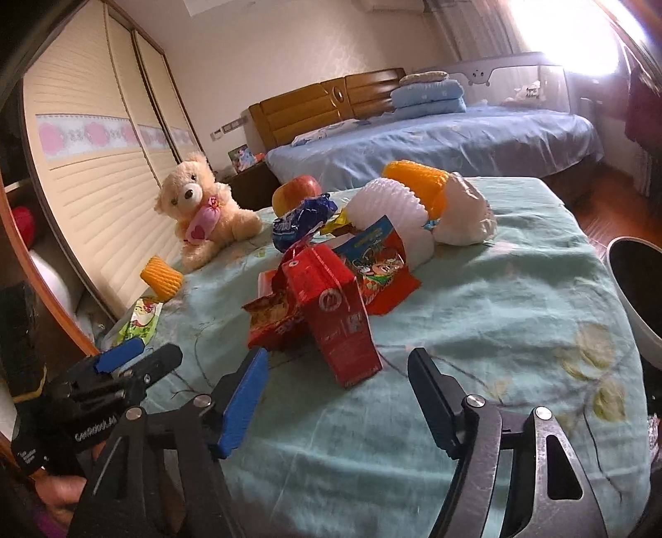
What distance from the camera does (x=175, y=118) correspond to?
1.40m

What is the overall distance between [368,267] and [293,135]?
2389mm

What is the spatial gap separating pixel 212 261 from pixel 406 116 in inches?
65.46

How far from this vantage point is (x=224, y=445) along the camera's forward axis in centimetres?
6.2

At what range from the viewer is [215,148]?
198.5cm

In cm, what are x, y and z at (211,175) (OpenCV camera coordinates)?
(-24.6, -21.5, 42.9)

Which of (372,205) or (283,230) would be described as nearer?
(372,205)

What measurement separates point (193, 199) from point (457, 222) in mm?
421

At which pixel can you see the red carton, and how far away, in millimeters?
[335, 315], 129 millimeters

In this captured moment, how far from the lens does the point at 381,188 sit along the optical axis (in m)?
0.22

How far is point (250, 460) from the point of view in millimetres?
137

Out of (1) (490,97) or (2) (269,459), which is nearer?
(2) (269,459)

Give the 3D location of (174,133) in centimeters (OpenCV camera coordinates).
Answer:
(-114.3, -107.0, 130.2)

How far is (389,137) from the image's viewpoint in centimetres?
59.0

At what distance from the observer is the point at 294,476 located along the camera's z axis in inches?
4.78

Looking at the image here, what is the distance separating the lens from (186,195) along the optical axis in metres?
0.38

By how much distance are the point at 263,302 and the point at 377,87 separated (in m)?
2.82

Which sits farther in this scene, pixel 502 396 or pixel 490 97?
pixel 490 97
